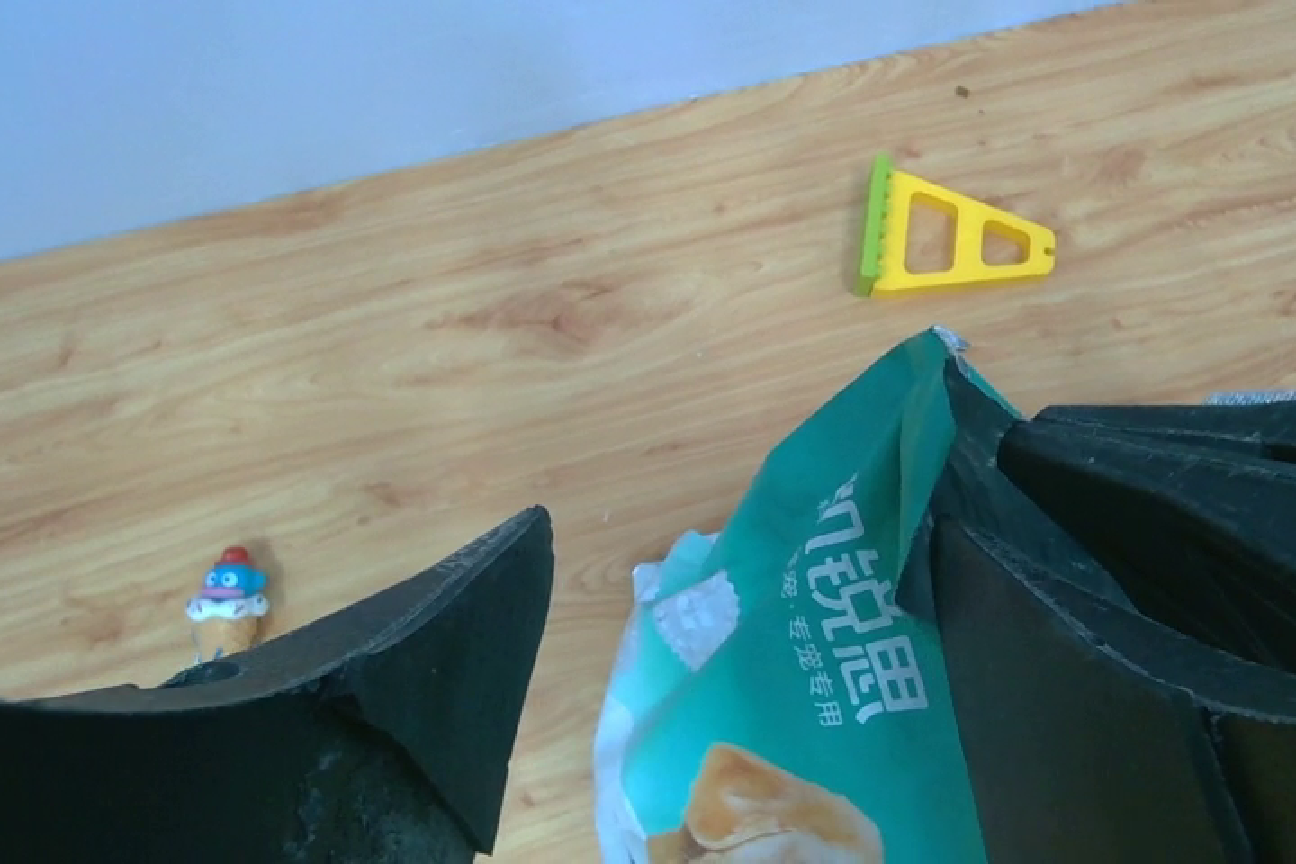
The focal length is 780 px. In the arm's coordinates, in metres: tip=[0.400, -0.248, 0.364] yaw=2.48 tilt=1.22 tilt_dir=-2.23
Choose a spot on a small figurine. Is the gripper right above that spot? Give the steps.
Small figurine: at (227, 607)
Going straight down, the gripper lands at: (740, 648)
Error right in the image ≈ -0.298 m
Error up in the image ≈ 0.016 m
Image right, in the arm's axes = (cos(yaw), sin(yaw)) = (cos(2.48), sin(2.48)) = (-0.789, 0.614)
Image up, in the arm's axes = (-sin(yaw), cos(yaw)) = (-0.614, -0.789)
Move = error right × image right + error up × image up = -0.298 × (-0.789, 0.614) + 0.016 × (-0.614, -0.789) = (0.225, -0.196) m
New position = tip + move = (0.400, -0.248) + (0.225, -0.196) = (0.625, -0.444) m
Distance to move = √(0.225² + (-0.196)²) = 0.298 m
Lined up (within 0.02 m)? 0.298 ≥ 0.02, so no
